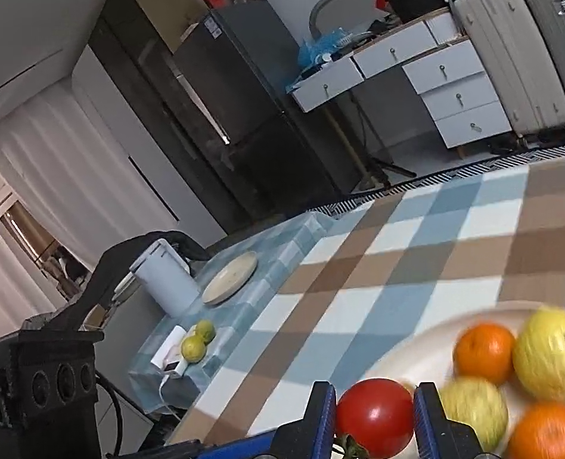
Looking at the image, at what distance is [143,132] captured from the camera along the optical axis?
301.7 centimetres

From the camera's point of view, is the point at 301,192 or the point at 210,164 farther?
the point at 210,164

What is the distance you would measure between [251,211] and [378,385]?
2.756 metres

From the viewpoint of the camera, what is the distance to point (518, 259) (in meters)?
0.269

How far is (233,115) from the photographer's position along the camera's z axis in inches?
89.68

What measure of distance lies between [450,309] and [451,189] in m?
0.240

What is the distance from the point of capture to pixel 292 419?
0.952 ft

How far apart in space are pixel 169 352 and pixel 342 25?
199.5 centimetres

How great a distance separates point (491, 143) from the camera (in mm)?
1540

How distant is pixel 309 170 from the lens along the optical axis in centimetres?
220.5

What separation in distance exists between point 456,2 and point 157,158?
2.655 m

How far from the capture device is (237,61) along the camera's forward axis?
1.971m

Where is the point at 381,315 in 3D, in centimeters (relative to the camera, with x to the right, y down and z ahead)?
(9.4, 8.1, 33.3)

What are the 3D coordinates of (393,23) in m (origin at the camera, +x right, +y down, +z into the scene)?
(0.477, -1.087, 1.613)

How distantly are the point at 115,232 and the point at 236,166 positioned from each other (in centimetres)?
151.5

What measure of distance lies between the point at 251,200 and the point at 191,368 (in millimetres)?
2100

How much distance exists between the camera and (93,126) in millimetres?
3223

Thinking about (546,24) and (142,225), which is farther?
(142,225)

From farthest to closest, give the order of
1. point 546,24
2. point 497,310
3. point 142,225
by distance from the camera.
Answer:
point 142,225
point 546,24
point 497,310

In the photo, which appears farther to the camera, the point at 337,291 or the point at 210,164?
the point at 210,164

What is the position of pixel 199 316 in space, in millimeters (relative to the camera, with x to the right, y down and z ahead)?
(-237, 228, 983)

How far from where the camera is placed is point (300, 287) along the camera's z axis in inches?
19.60

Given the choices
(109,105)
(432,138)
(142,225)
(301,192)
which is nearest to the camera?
(432,138)
